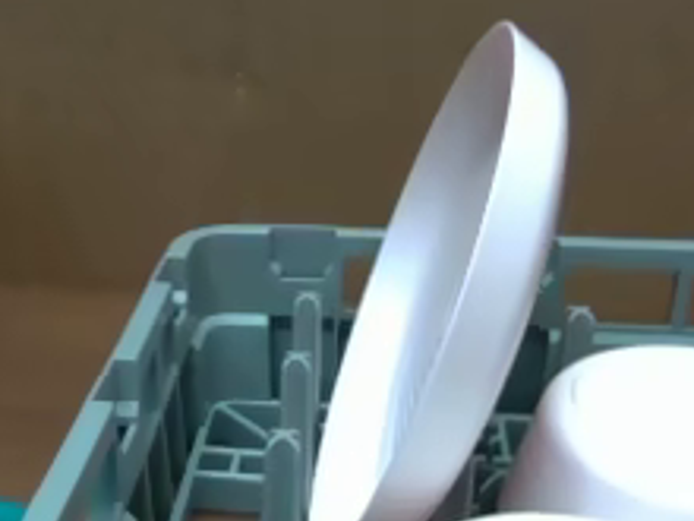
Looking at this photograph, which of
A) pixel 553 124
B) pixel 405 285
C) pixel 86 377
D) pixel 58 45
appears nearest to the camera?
pixel 553 124

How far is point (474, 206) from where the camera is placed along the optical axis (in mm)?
374

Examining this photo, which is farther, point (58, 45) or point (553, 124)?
point (58, 45)

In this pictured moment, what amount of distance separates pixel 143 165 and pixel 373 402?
0.29m

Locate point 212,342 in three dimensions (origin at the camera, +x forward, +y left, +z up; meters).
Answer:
(0.455, 0.061, -0.037)

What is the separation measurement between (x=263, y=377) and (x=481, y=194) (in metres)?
0.15

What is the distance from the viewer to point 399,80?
58.5 cm

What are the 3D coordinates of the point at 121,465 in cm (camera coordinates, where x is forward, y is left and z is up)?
(31.9, 7.2, -6.6)

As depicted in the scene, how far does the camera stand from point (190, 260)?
0.43 m

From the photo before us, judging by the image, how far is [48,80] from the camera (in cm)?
60.6

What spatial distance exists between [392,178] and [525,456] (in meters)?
0.29

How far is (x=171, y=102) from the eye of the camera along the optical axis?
603 mm

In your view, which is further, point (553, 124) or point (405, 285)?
point (405, 285)

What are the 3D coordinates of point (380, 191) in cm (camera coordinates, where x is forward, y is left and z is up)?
(60.9, -1.8, 4.0)

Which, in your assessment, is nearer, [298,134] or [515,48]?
[515,48]

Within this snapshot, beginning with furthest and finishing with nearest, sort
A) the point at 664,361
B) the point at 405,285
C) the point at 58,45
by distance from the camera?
the point at 58,45 → the point at 405,285 → the point at 664,361

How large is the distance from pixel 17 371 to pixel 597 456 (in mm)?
342

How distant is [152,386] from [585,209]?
0.32m

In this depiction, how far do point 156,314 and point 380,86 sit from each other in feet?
0.85

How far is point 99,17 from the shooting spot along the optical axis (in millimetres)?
589

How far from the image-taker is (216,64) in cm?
59.1

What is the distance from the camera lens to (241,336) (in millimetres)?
459

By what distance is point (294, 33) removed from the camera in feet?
1.91
